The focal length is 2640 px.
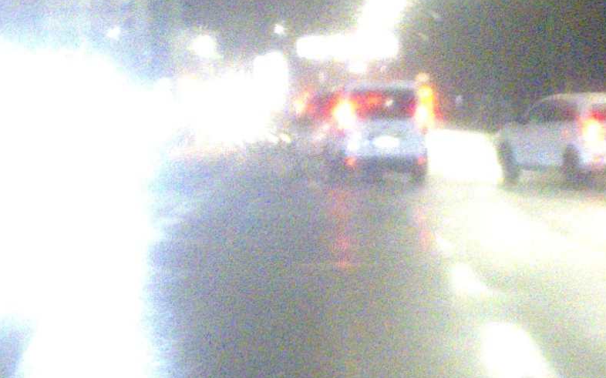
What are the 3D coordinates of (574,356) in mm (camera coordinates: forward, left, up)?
(15697, -1616, -994)

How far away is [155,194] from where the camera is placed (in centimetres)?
4227

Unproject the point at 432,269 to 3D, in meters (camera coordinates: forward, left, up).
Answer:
(22.95, -1.13, -0.69)

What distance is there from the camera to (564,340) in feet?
55.7

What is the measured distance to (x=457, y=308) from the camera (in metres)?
19.2

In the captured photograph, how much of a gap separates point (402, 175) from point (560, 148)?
2815 millimetres

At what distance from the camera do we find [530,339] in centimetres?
1697

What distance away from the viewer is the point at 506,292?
20499 mm

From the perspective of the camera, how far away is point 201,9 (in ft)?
149

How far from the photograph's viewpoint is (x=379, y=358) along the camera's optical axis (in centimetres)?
1592

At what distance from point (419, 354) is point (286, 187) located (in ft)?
86.6

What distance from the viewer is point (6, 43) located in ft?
138

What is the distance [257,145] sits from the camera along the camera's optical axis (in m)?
42.3

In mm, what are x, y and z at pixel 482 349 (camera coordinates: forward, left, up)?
(16288, -1105, -984)

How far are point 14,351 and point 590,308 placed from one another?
5.15 m
